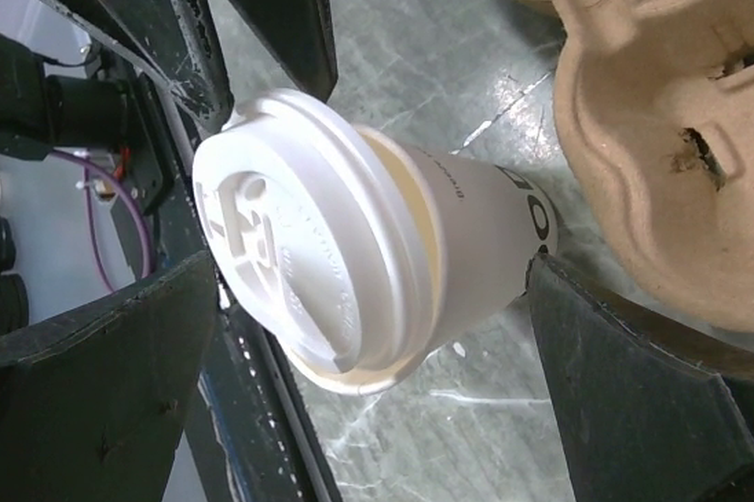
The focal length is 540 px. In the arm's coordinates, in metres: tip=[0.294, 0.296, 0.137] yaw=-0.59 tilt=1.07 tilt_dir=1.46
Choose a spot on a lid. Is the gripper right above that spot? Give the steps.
Lid: at (308, 227)
Where the gripper would land: (372, 264)
Offset right in the picture: about -0.001 m
Offset up in the picture: about 0.012 m
Picture right, in the arm's axes = (cos(yaw), sin(yaw)) = (cos(-0.59), sin(-0.59)) = (0.831, -0.556)
Picture up, in the arm's axes = (-sin(yaw), cos(yaw)) = (0.556, 0.831)
Move = offset right * picture right + offset up * picture up = -0.001 * (0.831, -0.556) + 0.012 * (0.556, 0.831) = (0.006, 0.011) m
Goal = tip + move = (0.294, 0.296) + (0.006, 0.011) = (0.300, 0.307) m
Length of the move = sqrt(0.006^2 + 0.011^2) = 0.013 m
Lined up (within 0.02 m)? 0.013 < 0.02, so yes
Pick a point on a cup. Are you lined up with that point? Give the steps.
Cup: at (368, 245)
Where the gripper would land: (372, 264)
Offset right in the picture: about 0.012 m
Offset up in the picture: about 0.007 m
Picture right, in the arm's axes = (cos(yaw), sin(yaw)) = (cos(-0.59), sin(-0.59)) = (0.831, -0.556)
Picture up, in the arm's axes = (-sin(yaw), cos(yaw)) = (0.556, 0.831)
Move = offset right * picture right + offset up * picture up = 0.012 * (0.831, -0.556) + 0.007 * (0.556, 0.831) = (0.014, -0.001) m
Goal = tip + move = (0.294, 0.296) + (0.014, -0.001) = (0.308, 0.295) m
Length of the move = sqrt(0.014^2 + (-0.001)^2) = 0.014 m
Lined up (within 0.02 m)? 0.014 < 0.02, so yes
